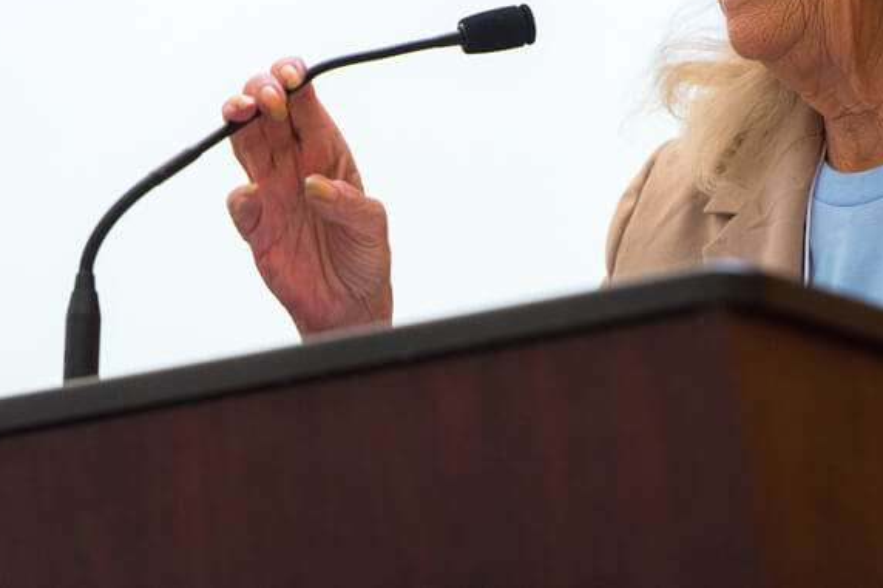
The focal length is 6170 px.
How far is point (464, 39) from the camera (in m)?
3.032
